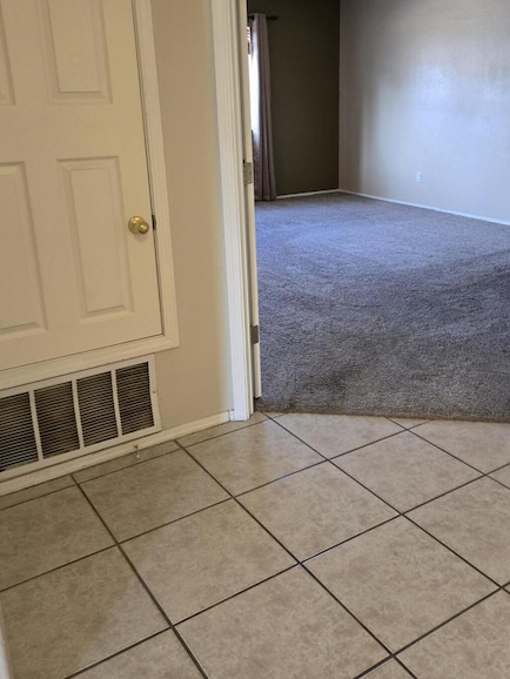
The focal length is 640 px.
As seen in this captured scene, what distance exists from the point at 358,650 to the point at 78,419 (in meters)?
1.33

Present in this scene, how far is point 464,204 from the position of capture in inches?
272

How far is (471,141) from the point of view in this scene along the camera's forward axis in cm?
658

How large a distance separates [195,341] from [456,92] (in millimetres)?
5322

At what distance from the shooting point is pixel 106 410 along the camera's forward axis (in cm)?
256

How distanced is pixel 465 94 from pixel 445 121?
396 millimetres

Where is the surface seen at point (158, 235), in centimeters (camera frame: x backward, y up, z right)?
(-242, 39, -36)

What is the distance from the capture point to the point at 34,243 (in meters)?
2.20

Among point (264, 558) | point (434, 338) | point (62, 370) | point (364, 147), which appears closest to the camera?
point (264, 558)

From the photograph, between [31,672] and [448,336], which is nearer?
[31,672]

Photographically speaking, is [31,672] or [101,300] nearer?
[31,672]

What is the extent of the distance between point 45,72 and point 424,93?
5.90 m

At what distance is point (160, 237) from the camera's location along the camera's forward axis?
2432 millimetres

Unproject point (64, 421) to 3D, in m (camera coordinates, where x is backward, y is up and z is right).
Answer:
(-2.48, -0.30, -0.71)

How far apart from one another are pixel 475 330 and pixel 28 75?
2.69 meters

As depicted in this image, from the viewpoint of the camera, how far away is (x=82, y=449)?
8.37ft

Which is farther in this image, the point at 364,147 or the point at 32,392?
the point at 364,147

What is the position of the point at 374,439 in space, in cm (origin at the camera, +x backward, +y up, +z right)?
(-265, -41, 49)

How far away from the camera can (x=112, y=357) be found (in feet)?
8.10

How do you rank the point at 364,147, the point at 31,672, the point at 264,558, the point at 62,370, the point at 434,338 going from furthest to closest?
the point at 364,147
the point at 434,338
the point at 62,370
the point at 264,558
the point at 31,672

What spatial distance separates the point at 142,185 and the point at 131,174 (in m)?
0.06

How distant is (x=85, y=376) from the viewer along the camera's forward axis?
8.03 feet

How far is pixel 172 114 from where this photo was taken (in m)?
2.33
